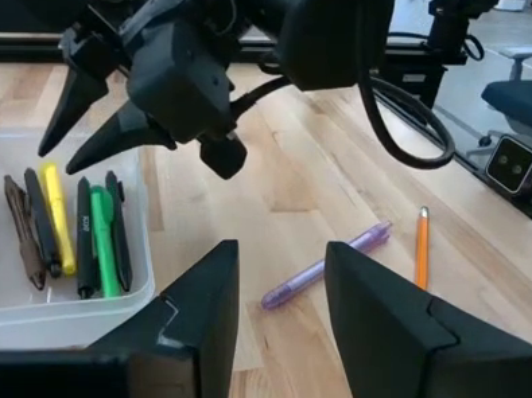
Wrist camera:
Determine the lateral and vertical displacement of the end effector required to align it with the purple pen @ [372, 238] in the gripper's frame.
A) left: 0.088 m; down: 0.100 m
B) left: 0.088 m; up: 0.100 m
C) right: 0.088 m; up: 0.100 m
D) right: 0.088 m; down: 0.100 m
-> D) right: 0.088 m; down: 0.100 m
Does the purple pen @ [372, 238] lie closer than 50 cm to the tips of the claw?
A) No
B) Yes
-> B) Yes
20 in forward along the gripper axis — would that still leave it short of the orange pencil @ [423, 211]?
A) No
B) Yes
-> A) No
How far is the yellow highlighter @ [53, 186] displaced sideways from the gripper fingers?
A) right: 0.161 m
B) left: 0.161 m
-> B) left: 0.161 m
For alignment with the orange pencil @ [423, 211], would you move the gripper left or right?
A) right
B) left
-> A) right
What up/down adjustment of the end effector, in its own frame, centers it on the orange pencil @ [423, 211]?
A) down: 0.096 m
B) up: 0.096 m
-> A) down: 0.096 m
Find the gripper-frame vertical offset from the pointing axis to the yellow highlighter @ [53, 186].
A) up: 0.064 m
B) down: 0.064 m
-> B) down: 0.064 m
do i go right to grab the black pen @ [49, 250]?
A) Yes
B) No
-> B) No
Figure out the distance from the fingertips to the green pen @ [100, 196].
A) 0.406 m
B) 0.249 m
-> B) 0.249 m
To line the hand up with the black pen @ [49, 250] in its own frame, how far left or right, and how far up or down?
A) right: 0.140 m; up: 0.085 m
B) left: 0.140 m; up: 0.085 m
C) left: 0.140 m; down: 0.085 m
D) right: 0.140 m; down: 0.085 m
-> C) left: 0.140 m; down: 0.085 m
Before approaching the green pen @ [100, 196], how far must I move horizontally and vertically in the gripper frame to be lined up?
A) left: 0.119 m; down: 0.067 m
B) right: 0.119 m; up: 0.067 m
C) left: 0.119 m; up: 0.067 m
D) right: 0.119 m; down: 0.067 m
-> A) left: 0.119 m; down: 0.067 m
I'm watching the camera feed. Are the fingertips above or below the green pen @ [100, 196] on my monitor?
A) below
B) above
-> A) below
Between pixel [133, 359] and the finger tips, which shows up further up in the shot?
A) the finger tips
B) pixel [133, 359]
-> A) the finger tips
